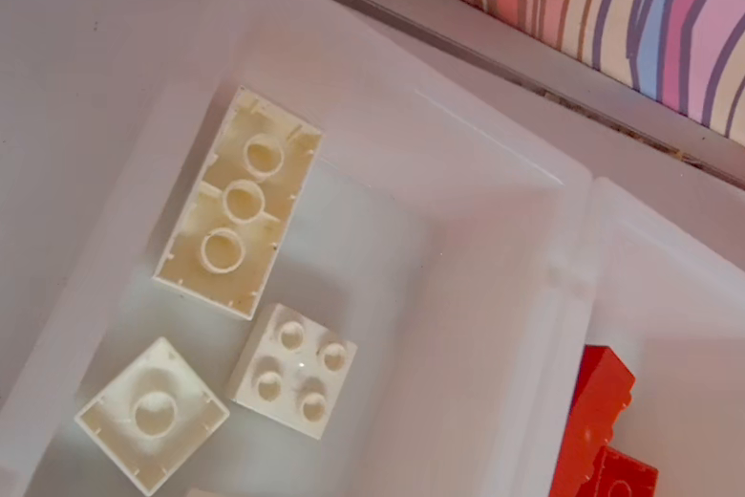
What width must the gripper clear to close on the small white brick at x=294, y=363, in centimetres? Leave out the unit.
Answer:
3.4
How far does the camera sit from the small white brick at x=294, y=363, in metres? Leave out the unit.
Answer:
0.209
